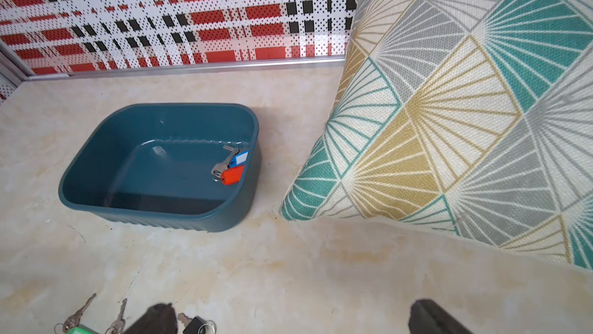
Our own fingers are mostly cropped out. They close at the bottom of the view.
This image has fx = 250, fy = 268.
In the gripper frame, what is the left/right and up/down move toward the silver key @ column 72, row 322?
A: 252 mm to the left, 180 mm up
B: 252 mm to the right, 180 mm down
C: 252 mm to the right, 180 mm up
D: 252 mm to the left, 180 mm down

D: 252 mm to the left, 180 mm down

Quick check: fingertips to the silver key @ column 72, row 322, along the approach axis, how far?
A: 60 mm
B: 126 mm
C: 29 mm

B: 126 mm

